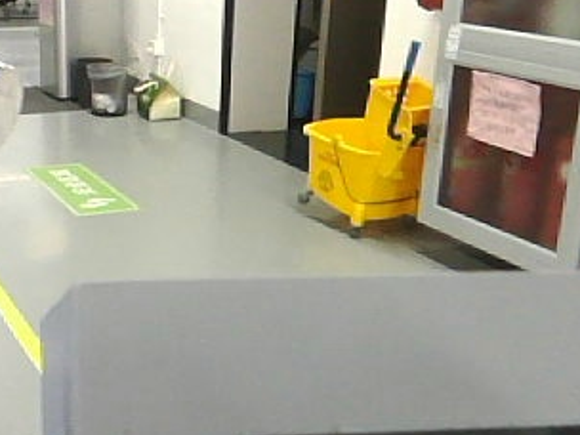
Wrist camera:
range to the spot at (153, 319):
0.1 meters
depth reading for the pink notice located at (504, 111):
3.0 meters
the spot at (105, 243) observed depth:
3.3 meters
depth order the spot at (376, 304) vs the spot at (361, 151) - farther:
the spot at (361, 151)
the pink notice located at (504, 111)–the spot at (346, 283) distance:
3.0 meters
